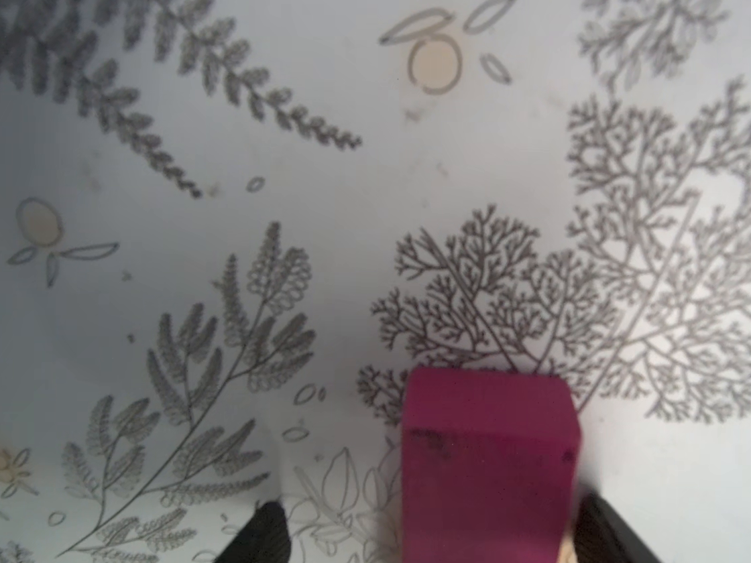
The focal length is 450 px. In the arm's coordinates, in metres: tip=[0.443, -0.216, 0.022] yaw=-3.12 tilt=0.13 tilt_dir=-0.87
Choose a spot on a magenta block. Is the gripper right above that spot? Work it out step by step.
Magenta block: at (489, 427)
Spot straight below the gripper: (427, 520)
Error right in the picture ≈ 0.012 m
Error up in the picture ≈ 0.032 m
Picture right, in the arm's axes = (cos(yaw), sin(yaw)) = (cos(-3.12), sin(-3.12)) = (-1.000, -0.022)
Picture up, in the arm's axes = (-sin(yaw), cos(yaw)) = (0.022, -1.000)
Move = error right × picture right + error up × picture up = 0.012 × (-1.000, -0.022) + 0.032 × (0.022, -1.000) = (-0.011, -0.032) m
Goal = tip + move = (0.443, -0.216) + (-0.011, -0.032) = (0.432, -0.248) m
Distance to move = √((-0.011)² + (-0.032)²) = 0.034 m
Lined up (within 0.02 m)? 0.034 ≥ 0.02, so no
